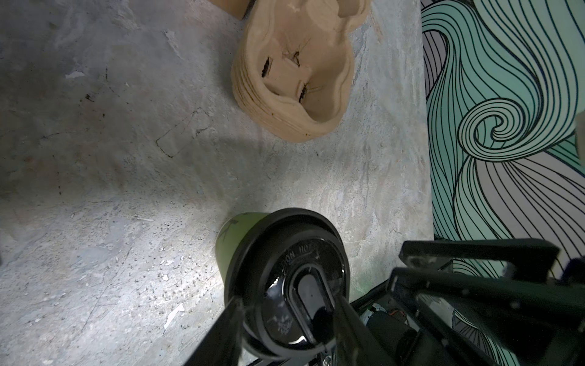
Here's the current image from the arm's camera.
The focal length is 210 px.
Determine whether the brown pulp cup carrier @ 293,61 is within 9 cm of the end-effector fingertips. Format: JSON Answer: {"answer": false}
